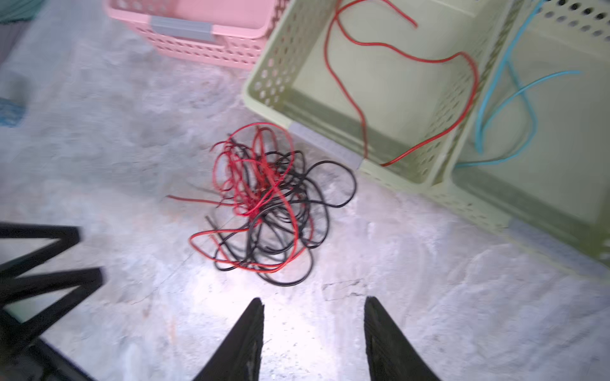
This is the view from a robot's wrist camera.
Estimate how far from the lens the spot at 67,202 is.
It's 314 millimeters away.
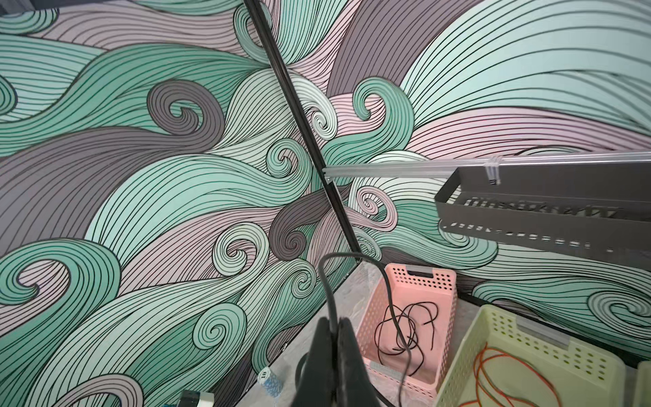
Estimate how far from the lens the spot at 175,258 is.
It's 592 millimeters away.
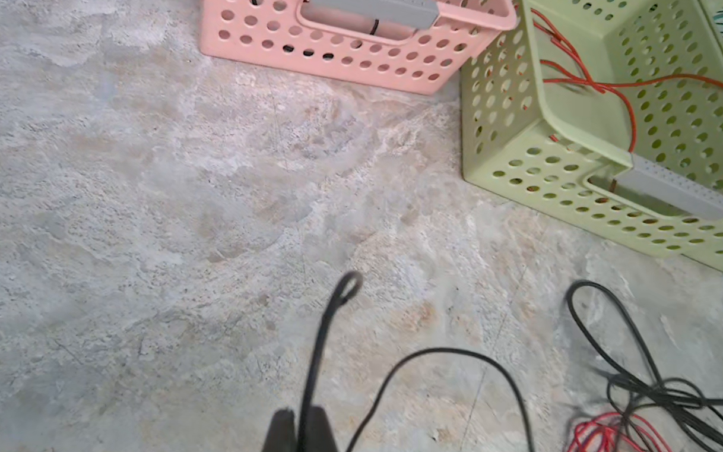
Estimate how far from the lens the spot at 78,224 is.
It's 188 millimeters away.
